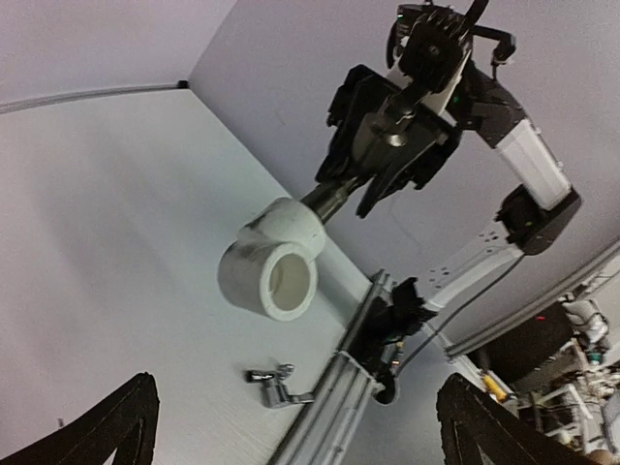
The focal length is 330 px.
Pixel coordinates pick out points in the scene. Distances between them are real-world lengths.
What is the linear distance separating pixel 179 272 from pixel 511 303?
2.394ft

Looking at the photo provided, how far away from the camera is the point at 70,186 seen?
42.5 centimetres

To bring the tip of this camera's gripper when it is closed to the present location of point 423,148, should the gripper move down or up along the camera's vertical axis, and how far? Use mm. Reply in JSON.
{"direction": "up", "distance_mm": 104}

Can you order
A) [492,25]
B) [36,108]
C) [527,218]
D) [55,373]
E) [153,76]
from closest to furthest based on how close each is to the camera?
1. [55,373]
2. [527,218]
3. [36,108]
4. [492,25]
5. [153,76]

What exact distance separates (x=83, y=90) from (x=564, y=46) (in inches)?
39.15

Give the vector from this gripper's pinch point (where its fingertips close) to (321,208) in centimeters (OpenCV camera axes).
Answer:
(1.1, -6.2, 9.1)

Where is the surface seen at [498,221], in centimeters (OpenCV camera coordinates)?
(32.1, -0.9, 47.3)

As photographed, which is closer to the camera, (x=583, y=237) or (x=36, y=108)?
(x=36, y=108)

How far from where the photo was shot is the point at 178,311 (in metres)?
0.432

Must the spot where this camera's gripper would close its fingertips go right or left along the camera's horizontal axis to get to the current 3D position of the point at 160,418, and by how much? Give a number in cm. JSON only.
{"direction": "left", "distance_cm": 16.7}

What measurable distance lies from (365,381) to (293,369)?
6.58 inches

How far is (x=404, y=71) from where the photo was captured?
0.624 ft

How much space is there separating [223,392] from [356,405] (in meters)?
0.242

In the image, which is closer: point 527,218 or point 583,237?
point 527,218

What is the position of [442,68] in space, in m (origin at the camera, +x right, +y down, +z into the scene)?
(0.084, -0.095, 0.169)

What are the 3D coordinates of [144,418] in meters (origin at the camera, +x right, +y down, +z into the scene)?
(-0.048, 0.058, 0.081)

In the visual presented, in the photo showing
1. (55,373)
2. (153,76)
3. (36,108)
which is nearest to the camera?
(55,373)

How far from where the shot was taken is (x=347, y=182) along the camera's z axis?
0.650ft

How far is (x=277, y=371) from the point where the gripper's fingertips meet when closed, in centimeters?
39.4

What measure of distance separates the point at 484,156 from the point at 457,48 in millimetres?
545

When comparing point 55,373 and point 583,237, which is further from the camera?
point 583,237

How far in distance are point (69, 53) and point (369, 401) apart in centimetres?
85.9

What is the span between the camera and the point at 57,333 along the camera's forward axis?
30.1cm

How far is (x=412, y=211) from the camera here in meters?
0.719

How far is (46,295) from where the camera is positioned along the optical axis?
0.317 m

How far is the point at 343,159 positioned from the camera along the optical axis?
20.0 cm

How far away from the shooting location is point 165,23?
1.988 feet
